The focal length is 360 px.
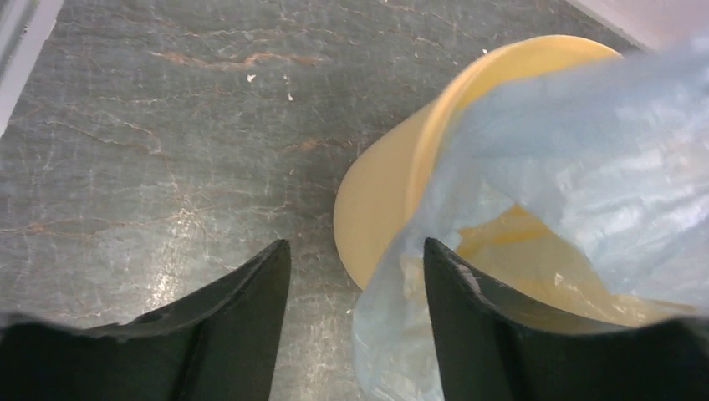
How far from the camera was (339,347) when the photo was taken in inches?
16.33

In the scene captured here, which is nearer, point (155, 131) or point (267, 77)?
point (155, 131)

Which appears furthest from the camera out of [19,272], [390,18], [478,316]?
[390,18]

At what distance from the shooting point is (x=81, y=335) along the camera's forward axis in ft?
0.132

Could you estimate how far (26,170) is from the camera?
33.0 cm

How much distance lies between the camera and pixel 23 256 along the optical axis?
0.326 m

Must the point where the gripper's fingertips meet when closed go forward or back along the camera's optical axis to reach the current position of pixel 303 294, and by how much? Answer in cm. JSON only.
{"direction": "forward", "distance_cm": 25.6}

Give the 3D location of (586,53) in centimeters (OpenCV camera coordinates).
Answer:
(15.0, -9.9, 23.7)

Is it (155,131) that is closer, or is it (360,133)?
(155,131)

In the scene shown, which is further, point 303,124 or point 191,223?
point 303,124

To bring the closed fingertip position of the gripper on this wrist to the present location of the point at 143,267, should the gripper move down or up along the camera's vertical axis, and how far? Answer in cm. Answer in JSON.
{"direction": "down", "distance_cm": 4.7}

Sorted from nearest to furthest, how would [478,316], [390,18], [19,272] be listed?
1. [478,316]
2. [19,272]
3. [390,18]

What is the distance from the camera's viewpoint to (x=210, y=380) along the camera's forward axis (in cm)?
6.8

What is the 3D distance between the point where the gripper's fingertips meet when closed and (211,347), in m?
0.085

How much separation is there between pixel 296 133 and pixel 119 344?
0.385 metres

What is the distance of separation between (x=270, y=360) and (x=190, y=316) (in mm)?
50

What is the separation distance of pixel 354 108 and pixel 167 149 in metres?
0.211

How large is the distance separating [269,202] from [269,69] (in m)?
0.151

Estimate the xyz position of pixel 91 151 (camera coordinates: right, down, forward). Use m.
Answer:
(-0.261, -0.049, 0.348)

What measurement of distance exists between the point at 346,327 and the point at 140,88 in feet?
1.109

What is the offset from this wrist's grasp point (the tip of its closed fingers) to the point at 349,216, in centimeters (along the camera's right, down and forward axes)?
(-0.9, -0.4, 20.4)

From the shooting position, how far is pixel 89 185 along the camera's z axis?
345 mm

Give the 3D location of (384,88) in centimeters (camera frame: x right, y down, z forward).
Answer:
(3.0, -14.2, 45.2)

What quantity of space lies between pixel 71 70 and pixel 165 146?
109mm

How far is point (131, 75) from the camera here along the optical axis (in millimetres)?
362

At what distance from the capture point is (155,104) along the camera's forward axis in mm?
368

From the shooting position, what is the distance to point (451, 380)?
10.3 cm
